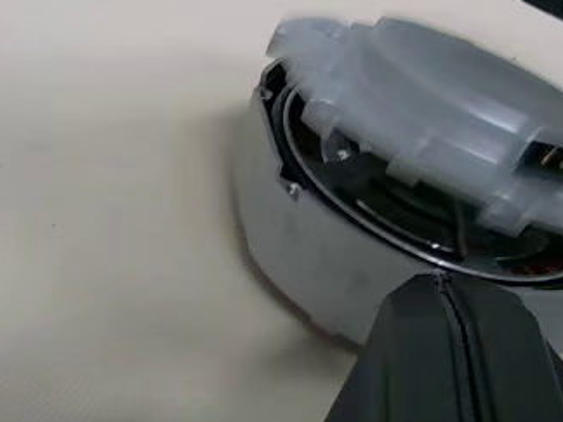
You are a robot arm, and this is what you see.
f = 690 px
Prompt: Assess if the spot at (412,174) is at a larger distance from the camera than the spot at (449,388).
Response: yes

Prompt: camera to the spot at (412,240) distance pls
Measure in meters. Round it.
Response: approximately 0.12 m

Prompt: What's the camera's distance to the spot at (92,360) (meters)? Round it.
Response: approximately 0.12 m

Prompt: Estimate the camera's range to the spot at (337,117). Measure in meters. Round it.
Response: approximately 0.13 m

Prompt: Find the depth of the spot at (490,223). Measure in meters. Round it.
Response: approximately 0.12 m

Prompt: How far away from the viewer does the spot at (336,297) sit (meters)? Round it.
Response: approximately 0.12 m

